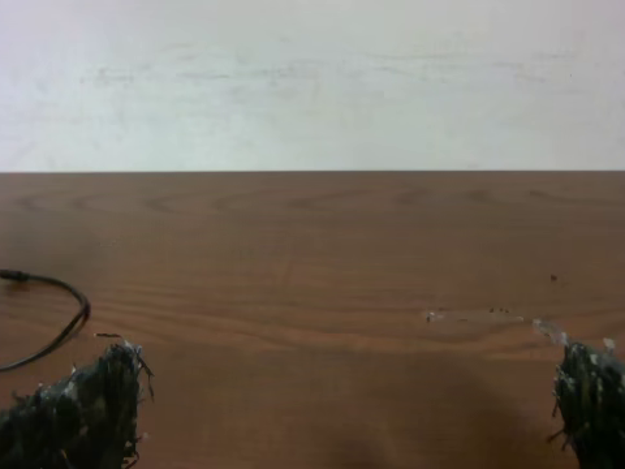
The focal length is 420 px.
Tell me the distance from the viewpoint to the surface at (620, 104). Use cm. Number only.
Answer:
48.1
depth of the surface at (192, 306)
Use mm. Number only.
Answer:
376
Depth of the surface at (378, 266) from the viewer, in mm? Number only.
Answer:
400
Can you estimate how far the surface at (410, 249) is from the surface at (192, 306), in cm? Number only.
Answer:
21.3
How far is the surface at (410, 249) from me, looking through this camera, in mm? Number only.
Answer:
418
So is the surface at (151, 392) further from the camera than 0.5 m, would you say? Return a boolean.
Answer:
False
